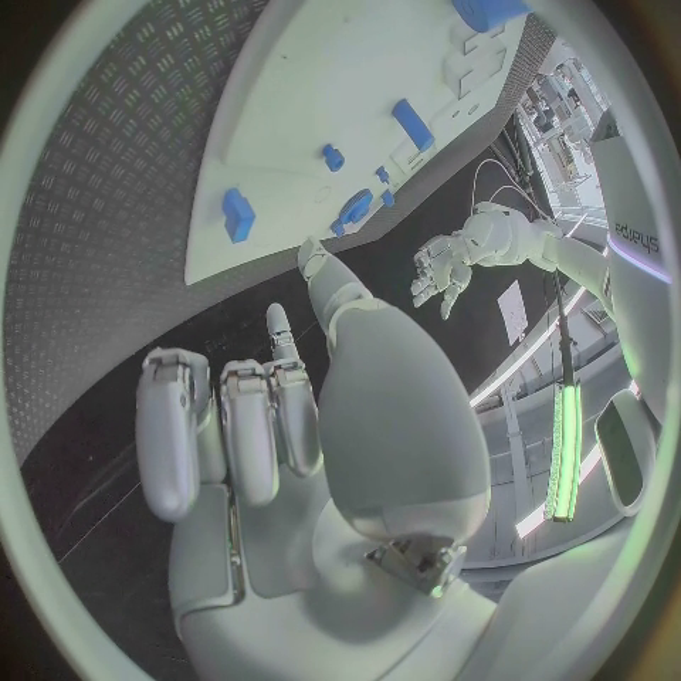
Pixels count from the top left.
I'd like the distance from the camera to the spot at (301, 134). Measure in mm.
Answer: Depth: 89 millimetres.
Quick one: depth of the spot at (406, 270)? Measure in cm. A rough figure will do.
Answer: The depth is 100 centimetres.
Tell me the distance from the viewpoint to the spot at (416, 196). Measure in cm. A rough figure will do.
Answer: Its depth is about 51 centimetres.
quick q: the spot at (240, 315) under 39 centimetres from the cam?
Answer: no
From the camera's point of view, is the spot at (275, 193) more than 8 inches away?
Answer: no
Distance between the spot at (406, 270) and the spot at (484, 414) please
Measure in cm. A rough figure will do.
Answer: The distance is about 249 centimetres.
